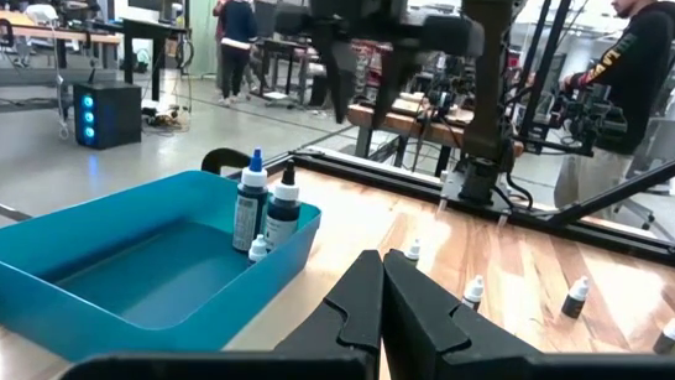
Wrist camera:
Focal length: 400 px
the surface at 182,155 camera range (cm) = 320.8
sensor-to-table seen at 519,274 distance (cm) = 53.2
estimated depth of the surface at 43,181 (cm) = 239.6
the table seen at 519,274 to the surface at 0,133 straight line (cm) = 372.0
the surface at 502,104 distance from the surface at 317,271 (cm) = 40.0
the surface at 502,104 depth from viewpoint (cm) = 62.4
